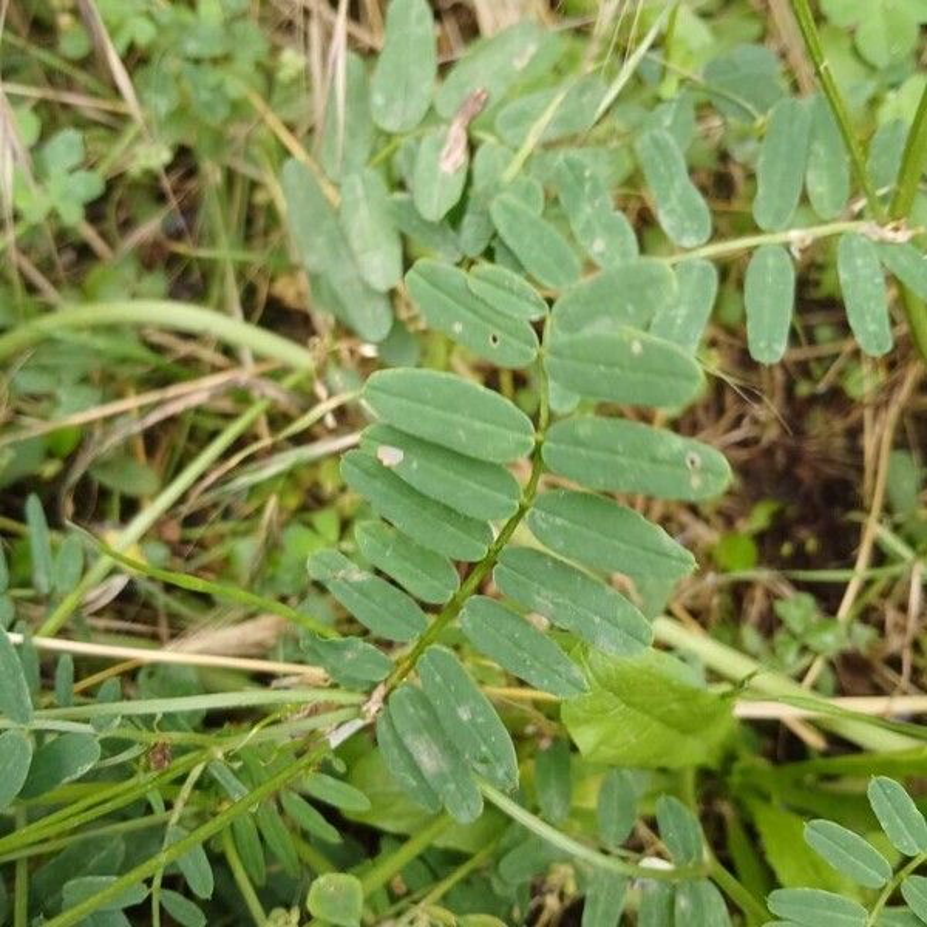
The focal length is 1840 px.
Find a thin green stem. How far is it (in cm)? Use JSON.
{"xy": [158, 505], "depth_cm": 24.6}
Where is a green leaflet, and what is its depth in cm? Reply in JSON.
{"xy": [634, 459], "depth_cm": 17.1}
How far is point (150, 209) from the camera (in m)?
0.266
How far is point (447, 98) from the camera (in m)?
0.229
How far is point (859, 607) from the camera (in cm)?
25.8
